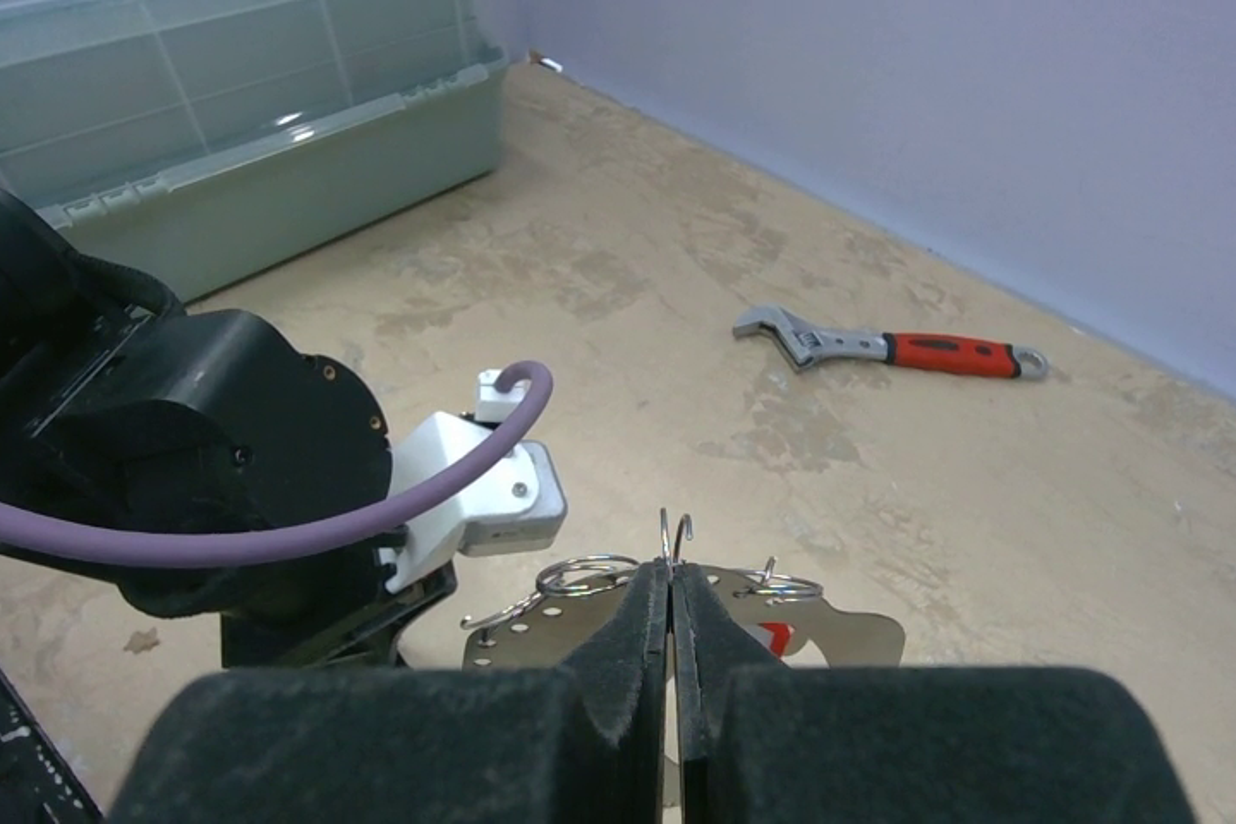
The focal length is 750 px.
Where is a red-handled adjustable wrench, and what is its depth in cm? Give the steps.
Position in the image: (943, 352)
Edge pixels: (733, 329), (1040, 379)
Size in pixels = sqrt((1040 - 733)^2 + (379 - 329)^2) = 311 px
True size: about 25.3 cm
Distance from the camera = focal length * true size / size in pixels = 750 * 25.3 / 311 = 61.0 cm
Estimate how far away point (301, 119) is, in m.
0.540
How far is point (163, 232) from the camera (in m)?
0.508
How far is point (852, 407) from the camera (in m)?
0.562
